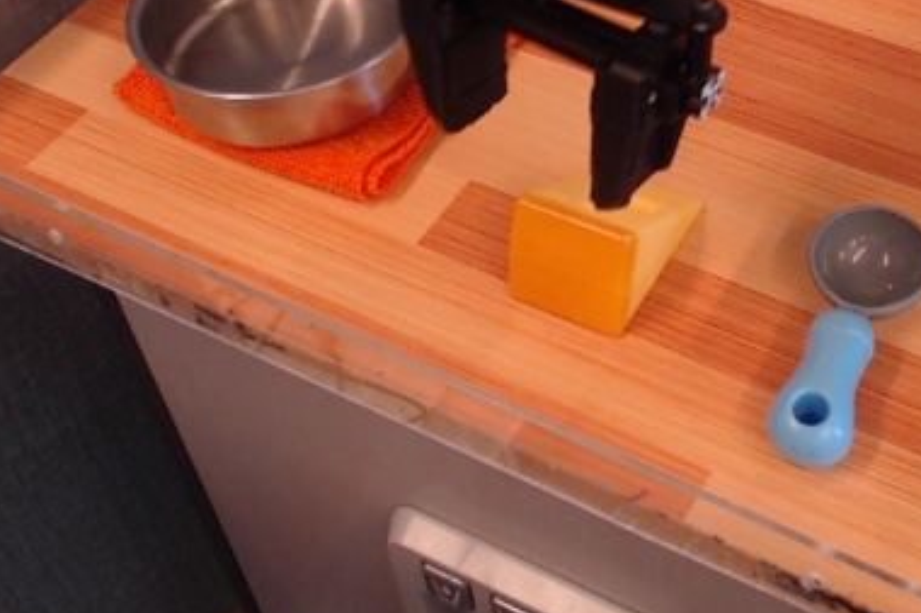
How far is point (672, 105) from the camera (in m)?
0.37
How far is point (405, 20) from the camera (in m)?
0.39
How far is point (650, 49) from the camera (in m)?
0.36
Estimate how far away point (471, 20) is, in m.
0.41
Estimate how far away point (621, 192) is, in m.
0.38
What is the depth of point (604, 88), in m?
0.36
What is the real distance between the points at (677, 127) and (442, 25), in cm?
6.7
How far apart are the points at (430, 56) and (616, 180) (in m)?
0.06
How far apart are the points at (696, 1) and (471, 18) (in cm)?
7.8
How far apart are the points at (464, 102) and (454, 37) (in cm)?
2.4
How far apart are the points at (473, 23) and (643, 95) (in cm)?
7.2
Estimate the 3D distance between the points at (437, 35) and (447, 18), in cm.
0.5
